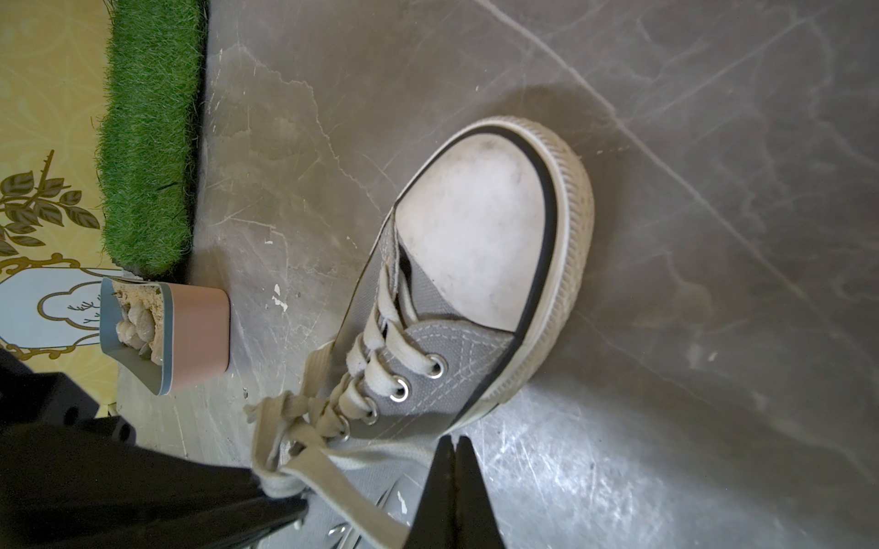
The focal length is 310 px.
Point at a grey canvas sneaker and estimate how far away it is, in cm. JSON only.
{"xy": [465, 294], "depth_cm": 10.2}
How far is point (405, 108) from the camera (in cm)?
17.5
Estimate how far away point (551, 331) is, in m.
0.106
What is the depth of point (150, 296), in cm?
31.9
